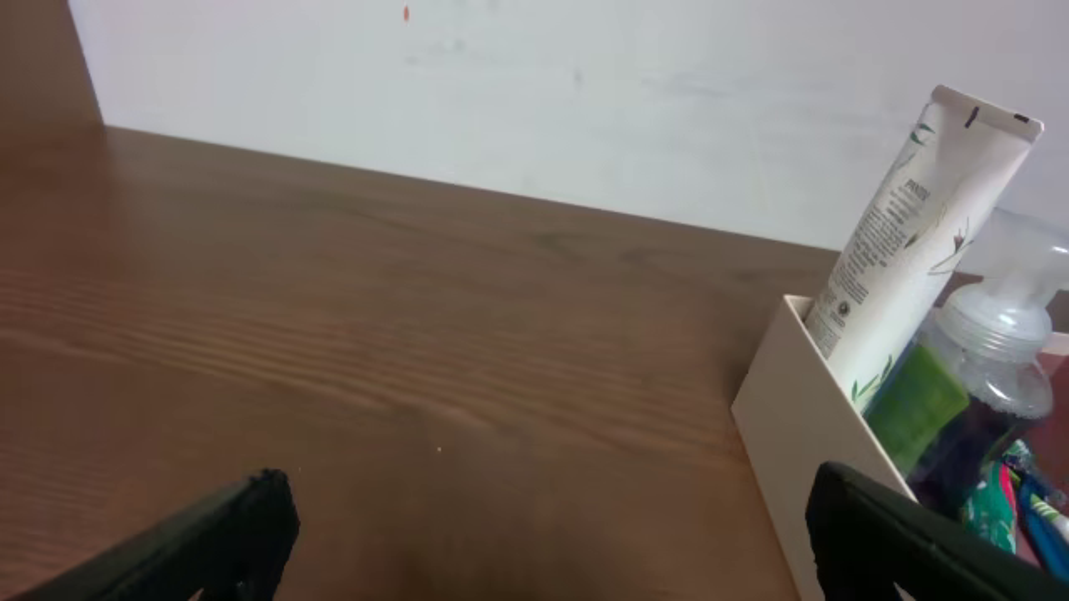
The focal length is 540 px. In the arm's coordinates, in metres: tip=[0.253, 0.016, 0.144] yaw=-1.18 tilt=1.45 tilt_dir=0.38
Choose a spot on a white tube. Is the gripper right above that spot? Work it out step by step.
White tube: at (911, 217)
Where the gripper would land: below the image
Offset right in the image ≈ 0.167 m
Offset up in the image ≈ 0.162 m
Image right, in the arm's axes = (cos(yaw), sin(yaw)) = (cos(-1.18), sin(-1.18)) = (0.381, -0.925)
Image up, in the arm's axes = (-sin(yaw), cos(yaw)) = (0.925, 0.381)
Move = offset right × image right + offset up × image up = 0.167 × (0.381, -0.925) + 0.162 × (0.925, 0.381) = (0.213, -0.093) m
New position = tip + move = (0.253, 0.016) + (0.213, -0.093) = (0.466, -0.077) m
Length of the move = √(0.213² + (-0.093)²) = 0.232 m
Lined up (within 0.02 m)? 0.232 ≥ 0.02, so no
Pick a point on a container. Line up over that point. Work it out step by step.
Container: at (802, 438)
Where the gripper would land: below the image
Offset right in the image ≈ 0.148 m
Offset up in the image ≈ 0.126 m
Image right, in the arm's axes = (cos(yaw), sin(yaw)) = (cos(-1.18), sin(-1.18)) = (0.381, -0.925)
Image up, in the arm's axes = (-sin(yaw), cos(yaw)) = (0.925, 0.381)
Move = offset right × image right + offset up × image up = 0.148 × (0.381, -0.925) + 0.126 × (0.925, 0.381) = (0.173, -0.089) m
New position = tip + move = (0.253, 0.016) + (0.173, -0.089) = (0.426, -0.073) m
Length of the move = √(0.173² + (-0.089)²) = 0.195 m
Lined up to begin with (within 0.02 m)? 0.195 ≥ 0.02, so no
